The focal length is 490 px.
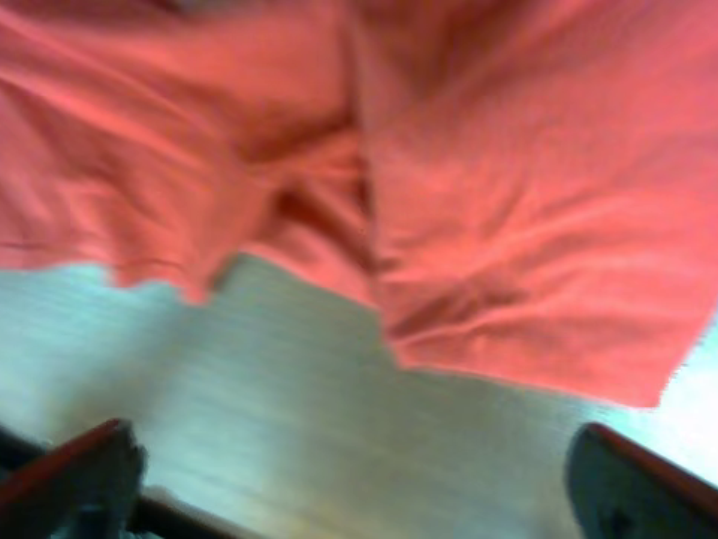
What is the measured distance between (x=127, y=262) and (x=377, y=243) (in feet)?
0.498

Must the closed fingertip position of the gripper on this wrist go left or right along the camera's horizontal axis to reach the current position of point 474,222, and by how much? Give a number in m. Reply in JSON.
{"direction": "right", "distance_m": 0.042}

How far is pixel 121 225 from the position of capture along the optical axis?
250 mm

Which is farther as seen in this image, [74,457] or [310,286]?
[310,286]

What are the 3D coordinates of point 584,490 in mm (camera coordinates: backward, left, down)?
(-90, -42, 41)

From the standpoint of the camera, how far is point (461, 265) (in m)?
0.182

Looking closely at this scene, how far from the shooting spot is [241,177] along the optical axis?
21.2 cm

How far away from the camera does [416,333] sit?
200mm

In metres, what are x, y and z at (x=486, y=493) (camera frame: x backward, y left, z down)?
(-0.271, -0.072, 0.125)

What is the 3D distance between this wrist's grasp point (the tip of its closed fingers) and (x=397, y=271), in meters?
0.106

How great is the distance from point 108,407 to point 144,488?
8.4cm

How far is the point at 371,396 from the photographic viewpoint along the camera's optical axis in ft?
0.887

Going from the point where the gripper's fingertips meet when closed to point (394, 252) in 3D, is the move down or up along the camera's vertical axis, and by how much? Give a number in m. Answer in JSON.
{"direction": "up", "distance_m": 0.041}

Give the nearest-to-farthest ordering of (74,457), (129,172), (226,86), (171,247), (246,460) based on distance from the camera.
(74,457), (226,86), (129,172), (171,247), (246,460)

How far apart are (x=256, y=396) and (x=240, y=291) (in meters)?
0.074

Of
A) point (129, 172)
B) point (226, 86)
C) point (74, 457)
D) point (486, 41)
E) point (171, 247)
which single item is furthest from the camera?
point (171, 247)

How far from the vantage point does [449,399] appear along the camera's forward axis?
0.830 feet

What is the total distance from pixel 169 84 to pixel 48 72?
2.32 inches

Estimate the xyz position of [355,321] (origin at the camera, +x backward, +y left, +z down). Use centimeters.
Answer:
(-25.3, 0.2, 2.7)

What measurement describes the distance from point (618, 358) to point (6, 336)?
0.417 metres

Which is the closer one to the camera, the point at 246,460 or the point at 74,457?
the point at 74,457

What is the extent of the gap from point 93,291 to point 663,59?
32.2cm

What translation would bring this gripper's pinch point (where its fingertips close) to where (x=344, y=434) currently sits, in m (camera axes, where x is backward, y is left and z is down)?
(-0.195, 0.007, 0.064)

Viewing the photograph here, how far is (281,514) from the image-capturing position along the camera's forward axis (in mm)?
345

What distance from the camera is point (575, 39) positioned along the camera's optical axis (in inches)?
5.30

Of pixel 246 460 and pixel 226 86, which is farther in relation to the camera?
pixel 246 460

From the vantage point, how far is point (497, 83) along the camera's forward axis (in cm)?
14.3
